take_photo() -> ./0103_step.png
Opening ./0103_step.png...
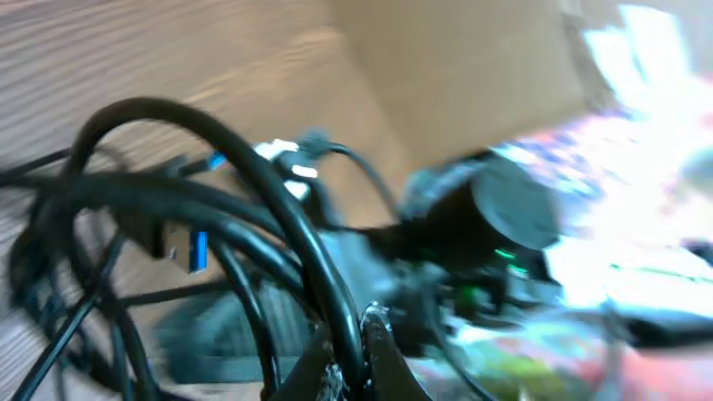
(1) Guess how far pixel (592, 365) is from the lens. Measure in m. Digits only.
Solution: 1.255
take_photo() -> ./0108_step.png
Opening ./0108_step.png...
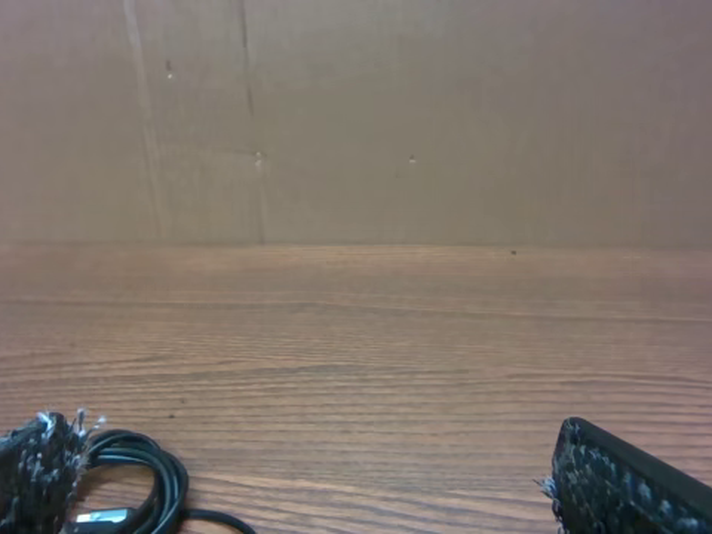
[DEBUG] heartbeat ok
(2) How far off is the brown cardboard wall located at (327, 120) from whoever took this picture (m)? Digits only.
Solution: 0.577
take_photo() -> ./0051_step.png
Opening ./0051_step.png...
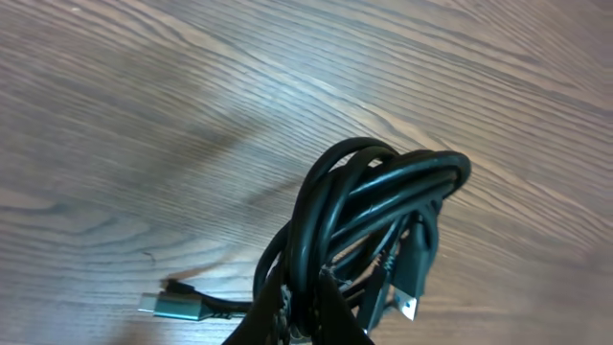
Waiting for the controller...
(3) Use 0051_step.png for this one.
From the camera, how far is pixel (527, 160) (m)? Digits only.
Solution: 0.358
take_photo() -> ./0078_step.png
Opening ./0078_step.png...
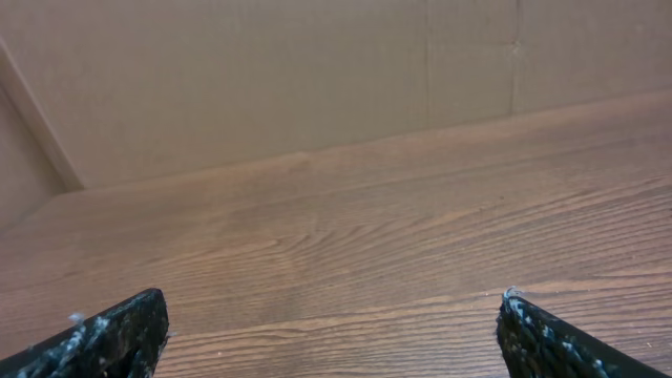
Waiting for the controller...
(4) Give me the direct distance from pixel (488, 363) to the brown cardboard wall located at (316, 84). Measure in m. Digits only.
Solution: 0.470
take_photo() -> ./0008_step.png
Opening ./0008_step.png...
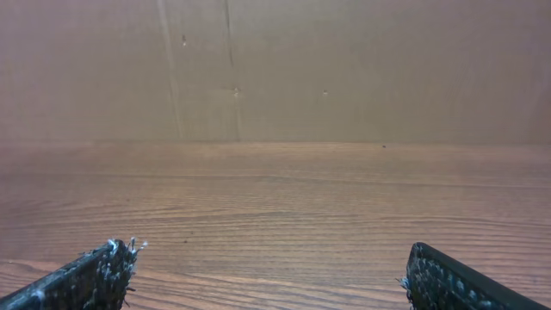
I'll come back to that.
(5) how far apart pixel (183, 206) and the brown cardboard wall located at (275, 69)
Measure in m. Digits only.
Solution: 0.327
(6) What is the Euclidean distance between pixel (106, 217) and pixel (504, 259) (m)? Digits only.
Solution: 0.522
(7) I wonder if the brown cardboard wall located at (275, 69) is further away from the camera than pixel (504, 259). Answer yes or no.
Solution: yes
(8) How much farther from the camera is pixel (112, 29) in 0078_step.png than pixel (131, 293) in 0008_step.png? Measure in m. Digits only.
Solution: 0.227
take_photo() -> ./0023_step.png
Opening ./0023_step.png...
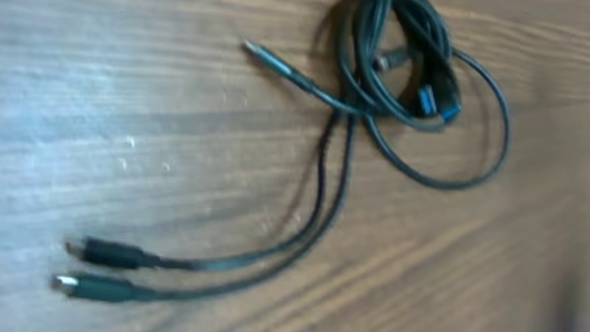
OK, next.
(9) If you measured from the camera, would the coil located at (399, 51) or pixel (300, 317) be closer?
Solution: pixel (300, 317)
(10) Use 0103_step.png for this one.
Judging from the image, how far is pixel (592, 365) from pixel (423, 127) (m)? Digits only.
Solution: 1.055
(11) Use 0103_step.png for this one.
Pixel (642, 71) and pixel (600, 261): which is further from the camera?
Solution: pixel (642, 71)
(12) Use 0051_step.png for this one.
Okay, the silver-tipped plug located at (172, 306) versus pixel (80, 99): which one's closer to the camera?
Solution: pixel (80, 99)
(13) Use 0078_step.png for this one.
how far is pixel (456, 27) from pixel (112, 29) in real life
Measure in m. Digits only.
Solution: 0.538
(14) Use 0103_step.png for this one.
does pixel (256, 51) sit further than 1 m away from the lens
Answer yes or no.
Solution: no
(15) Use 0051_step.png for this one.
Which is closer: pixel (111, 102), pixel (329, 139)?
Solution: pixel (111, 102)
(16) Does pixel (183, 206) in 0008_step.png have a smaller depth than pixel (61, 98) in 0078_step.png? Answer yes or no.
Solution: yes
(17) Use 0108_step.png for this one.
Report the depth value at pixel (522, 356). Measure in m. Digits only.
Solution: 0.417
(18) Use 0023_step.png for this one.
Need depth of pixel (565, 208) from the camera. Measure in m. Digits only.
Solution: 0.459
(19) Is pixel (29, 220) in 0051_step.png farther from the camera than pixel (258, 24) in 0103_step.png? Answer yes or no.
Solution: no
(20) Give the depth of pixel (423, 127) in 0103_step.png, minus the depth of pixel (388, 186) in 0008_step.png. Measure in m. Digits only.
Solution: 0.475
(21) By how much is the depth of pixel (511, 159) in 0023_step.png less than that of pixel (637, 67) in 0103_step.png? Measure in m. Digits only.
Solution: 0.318
